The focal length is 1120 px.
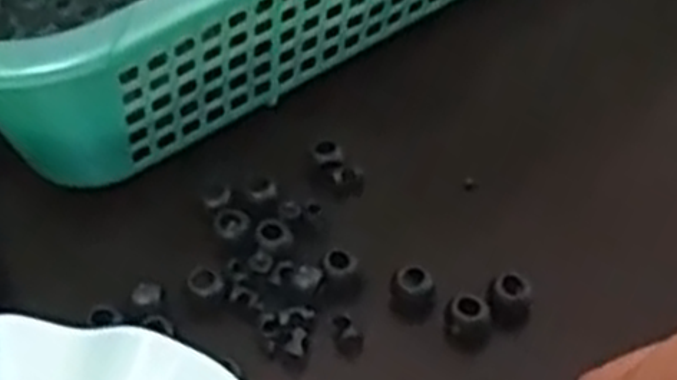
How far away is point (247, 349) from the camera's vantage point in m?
0.389

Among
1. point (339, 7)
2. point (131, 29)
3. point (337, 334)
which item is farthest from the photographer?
point (339, 7)

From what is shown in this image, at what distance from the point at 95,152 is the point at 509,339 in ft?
0.536

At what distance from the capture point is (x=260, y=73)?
42.6 centimetres

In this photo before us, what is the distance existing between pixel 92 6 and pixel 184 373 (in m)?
0.185

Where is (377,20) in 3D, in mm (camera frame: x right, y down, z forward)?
(16, -67, 449)

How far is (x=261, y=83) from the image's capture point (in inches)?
16.99

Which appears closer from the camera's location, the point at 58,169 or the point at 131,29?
the point at 131,29

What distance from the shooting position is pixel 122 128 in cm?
39.6

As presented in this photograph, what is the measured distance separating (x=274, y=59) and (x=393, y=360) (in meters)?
0.122

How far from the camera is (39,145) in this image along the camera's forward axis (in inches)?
15.85

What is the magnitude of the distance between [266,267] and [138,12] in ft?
0.341

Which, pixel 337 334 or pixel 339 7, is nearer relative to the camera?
pixel 337 334

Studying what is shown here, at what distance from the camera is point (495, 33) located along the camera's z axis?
1.590 feet

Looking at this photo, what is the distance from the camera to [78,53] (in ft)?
1.108

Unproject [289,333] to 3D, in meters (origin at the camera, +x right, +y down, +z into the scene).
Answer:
(-0.017, 0.049, 0.383)

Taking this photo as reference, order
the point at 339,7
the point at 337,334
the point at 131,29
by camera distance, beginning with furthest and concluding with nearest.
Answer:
the point at 339,7 > the point at 337,334 > the point at 131,29

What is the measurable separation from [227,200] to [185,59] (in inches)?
2.27

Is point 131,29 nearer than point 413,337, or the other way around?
point 131,29

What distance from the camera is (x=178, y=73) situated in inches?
15.56

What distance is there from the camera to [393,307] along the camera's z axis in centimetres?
40.0

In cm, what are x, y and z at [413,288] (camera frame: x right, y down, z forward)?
(2.6, 3.5, 38.9)
